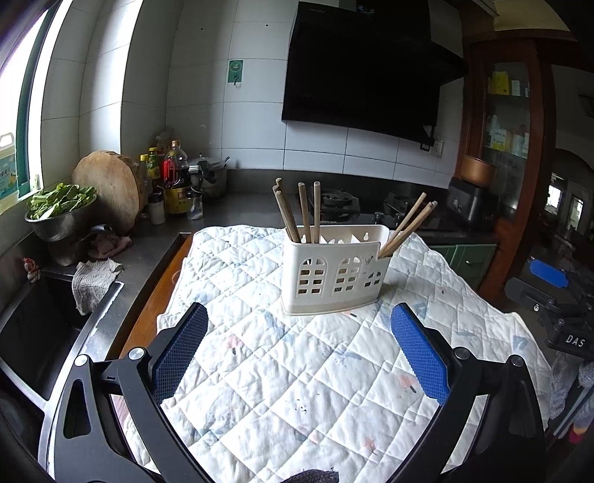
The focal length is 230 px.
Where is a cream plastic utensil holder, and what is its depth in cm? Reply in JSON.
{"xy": [337, 274], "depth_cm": 35.7}
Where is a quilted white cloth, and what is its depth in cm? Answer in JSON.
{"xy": [277, 395], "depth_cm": 24.2}
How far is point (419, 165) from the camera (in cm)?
122.5
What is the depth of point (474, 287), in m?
1.04
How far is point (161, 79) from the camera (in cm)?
74.8
